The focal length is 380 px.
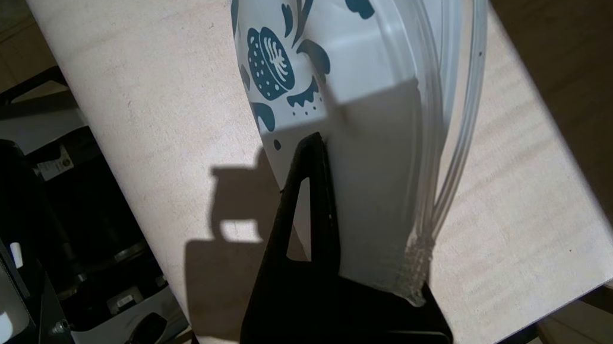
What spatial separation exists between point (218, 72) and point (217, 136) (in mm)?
31

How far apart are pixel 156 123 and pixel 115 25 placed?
0.171ft

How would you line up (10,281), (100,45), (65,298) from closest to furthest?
(100,45) < (10,281) < (65,298)

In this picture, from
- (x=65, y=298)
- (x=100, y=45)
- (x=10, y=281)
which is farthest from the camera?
(x=65, y=298)

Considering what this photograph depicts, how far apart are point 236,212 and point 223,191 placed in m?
0.01

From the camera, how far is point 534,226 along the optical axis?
189 millimetres

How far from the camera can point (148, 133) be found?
0.18m

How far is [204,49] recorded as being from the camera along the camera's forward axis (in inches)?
7.18

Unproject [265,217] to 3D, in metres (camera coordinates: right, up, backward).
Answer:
(-0.019, -0.022, -0.183)

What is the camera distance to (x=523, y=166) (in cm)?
18.9

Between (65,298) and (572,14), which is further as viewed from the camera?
(65,298)

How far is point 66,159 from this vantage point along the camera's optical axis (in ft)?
2.25

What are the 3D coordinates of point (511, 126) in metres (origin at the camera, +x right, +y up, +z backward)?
(0.100, 0.023, -0.189)

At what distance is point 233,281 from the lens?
0.18 m

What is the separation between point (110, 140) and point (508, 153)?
195 millimetres

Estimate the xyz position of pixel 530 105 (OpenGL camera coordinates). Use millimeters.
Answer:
(110, 33, -190)

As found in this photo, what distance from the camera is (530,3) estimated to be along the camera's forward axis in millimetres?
190

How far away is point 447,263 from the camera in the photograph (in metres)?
0.19

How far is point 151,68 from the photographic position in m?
0.18

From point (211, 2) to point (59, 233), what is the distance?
0.33 metres
